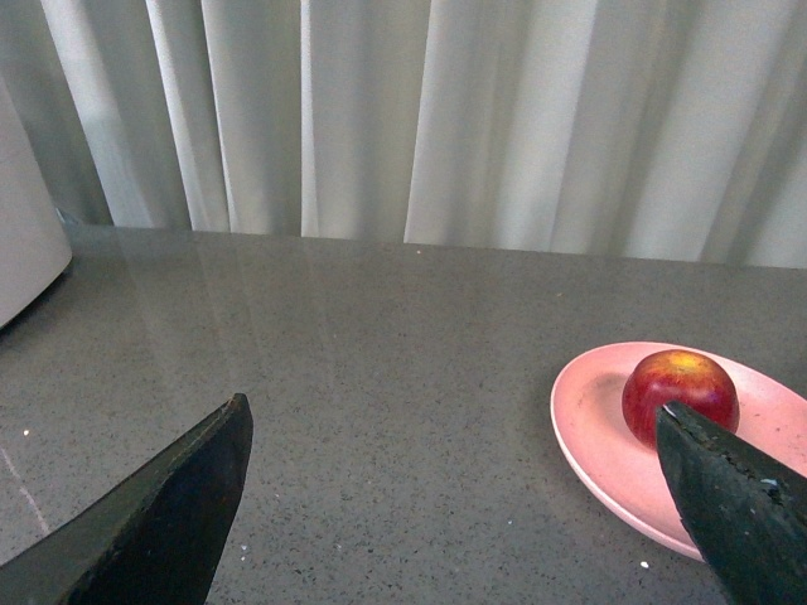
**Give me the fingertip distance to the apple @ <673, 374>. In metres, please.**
0.332

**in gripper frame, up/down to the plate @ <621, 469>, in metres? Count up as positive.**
-0.227

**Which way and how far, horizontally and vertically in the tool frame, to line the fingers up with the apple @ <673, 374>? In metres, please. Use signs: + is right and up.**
0.193, -0.158

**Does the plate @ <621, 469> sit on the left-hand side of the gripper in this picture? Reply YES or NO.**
NO.

